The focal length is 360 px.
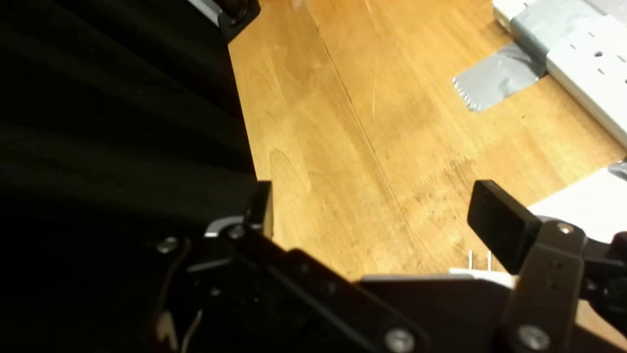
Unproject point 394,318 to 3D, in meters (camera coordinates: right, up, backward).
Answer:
(0.016, -0.027, -0.070)

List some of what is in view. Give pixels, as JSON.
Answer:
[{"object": "block", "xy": [491, 277]}]

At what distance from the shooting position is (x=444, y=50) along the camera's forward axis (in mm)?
363

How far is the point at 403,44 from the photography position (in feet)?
1.30

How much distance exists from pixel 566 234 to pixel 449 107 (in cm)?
24.6

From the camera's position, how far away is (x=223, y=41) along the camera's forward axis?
0.60 meters

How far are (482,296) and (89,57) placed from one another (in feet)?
1.45

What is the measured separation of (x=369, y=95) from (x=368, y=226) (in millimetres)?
149

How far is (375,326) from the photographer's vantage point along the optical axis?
69 mm

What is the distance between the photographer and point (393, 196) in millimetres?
342

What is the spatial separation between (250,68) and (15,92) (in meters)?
0.31

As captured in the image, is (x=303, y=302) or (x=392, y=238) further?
(x=392, y=238)

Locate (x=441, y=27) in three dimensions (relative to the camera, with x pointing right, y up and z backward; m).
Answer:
(0.131, 0.157, -0.373)

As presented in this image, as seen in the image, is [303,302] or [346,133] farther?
[346,133]

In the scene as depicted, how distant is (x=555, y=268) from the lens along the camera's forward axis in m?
0.09

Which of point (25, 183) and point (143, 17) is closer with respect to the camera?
point (25, 183)

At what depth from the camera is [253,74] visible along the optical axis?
54.6 cm

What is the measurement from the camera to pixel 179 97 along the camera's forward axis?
46.7 centimetres
